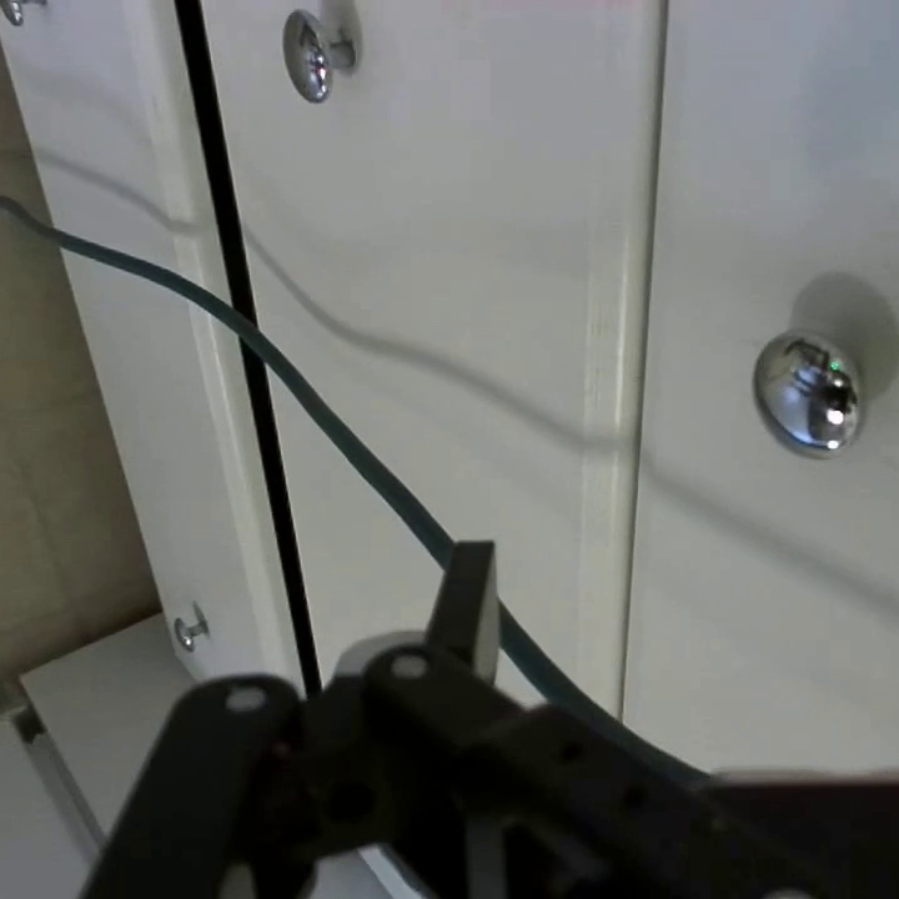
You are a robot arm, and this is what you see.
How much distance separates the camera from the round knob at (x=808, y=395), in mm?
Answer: Approx. 223 millimeters.
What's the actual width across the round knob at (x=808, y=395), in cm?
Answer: Approx. 2.7 centimeters.
